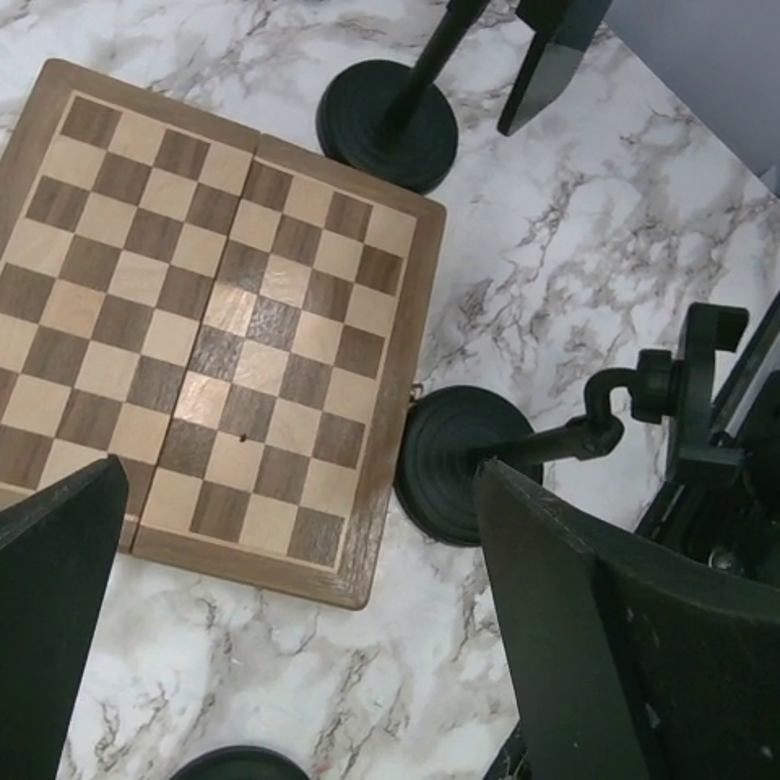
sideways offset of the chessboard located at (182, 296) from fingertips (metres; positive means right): -0.082
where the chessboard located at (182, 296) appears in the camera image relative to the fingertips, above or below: above
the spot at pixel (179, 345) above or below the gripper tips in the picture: above
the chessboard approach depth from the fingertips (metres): 0.220
